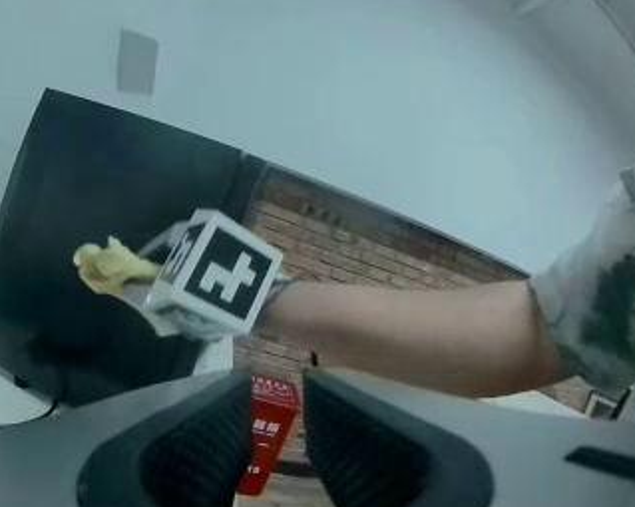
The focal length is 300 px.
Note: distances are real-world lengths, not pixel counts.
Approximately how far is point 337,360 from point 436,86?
5.210 ft

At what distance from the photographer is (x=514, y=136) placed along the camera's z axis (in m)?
1.560

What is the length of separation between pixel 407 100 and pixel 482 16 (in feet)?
3.171

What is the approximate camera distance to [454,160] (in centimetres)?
143.9

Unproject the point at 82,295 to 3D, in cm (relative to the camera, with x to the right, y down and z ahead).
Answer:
(-33.8, 7.1, 36.3)

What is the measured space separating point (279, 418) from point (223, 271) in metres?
1.224

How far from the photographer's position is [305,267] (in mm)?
1372

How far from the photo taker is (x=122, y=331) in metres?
0.383

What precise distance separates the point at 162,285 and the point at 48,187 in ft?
1.107

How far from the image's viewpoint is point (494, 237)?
1.566 m

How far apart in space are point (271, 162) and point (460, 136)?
39.60 inches

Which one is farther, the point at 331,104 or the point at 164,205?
the point at 331,104

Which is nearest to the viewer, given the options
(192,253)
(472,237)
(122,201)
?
(192,253)

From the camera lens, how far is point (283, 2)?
3.659 ft

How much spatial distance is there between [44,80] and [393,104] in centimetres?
135.7

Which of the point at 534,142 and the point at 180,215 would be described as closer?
the point at 180,215

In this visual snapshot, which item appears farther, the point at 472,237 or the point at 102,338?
the point at 472,237

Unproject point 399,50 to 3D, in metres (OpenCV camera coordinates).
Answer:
(0.437, -1.006, 1.299)

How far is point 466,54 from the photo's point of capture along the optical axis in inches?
56.10

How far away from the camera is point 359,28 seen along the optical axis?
1.231 m

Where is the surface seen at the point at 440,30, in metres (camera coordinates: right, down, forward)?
(0.726, -1.214, 1.367)

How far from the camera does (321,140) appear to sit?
1.233 meters

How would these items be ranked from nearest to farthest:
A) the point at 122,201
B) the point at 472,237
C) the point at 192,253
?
the point at 192,253 < the point at 122,201 < the point at 472,237
